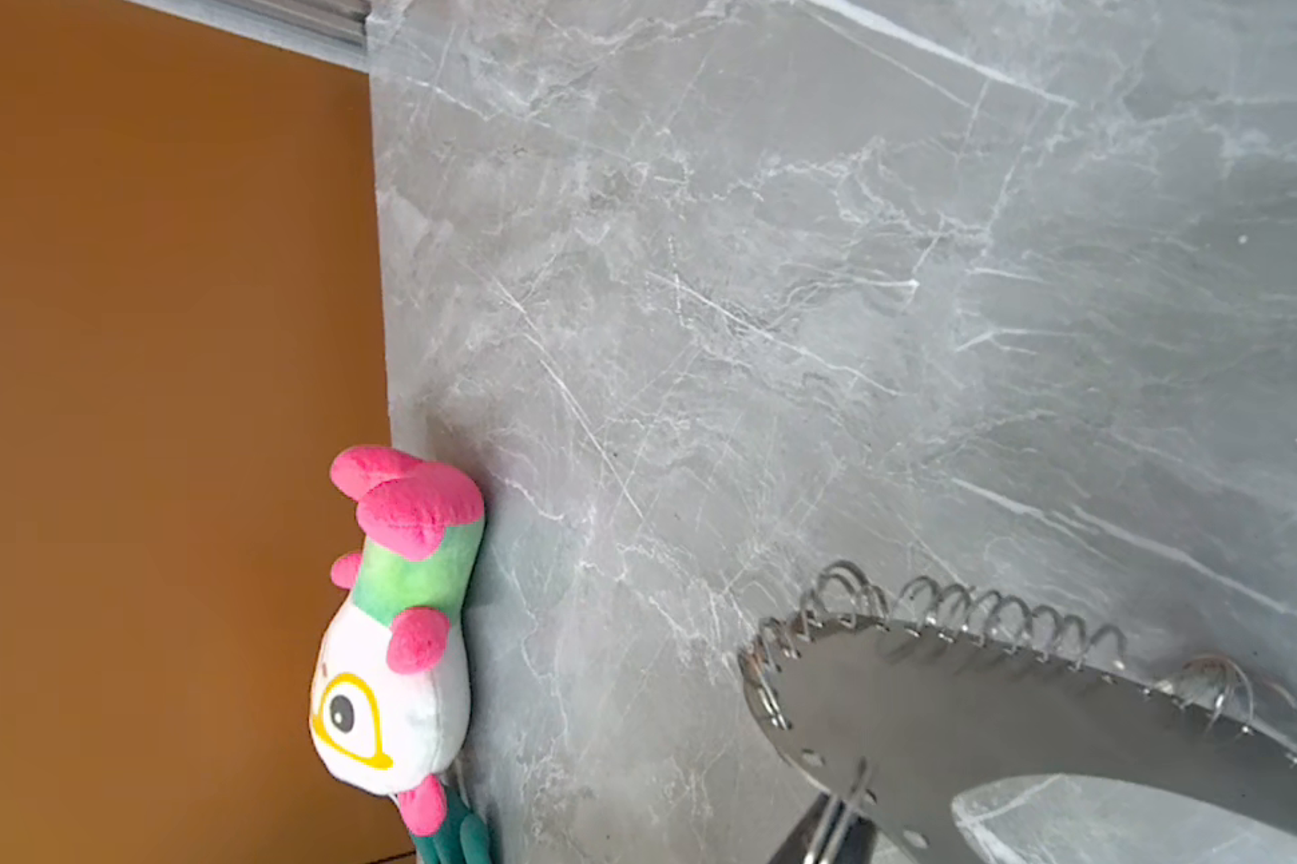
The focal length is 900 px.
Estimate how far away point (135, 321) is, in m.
0.620
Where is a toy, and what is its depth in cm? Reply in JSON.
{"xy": [395, 665], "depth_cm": 48.6}
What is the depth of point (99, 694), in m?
0.573
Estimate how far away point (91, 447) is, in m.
0.592
